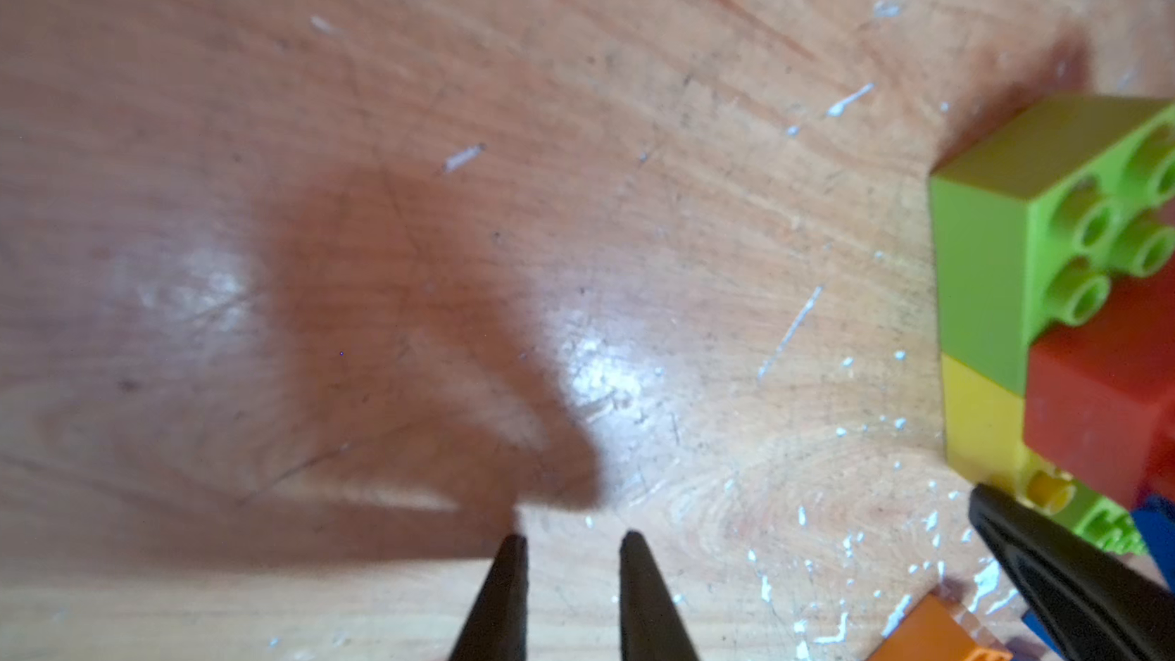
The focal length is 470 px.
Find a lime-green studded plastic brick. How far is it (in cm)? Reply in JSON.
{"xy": [1046, 203], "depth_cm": 8.1}
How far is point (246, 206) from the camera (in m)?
0.061
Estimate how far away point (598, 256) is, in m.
0.079
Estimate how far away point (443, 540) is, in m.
0.093
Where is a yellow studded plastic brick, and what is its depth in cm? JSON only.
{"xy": [990, 455], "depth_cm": 12.6}
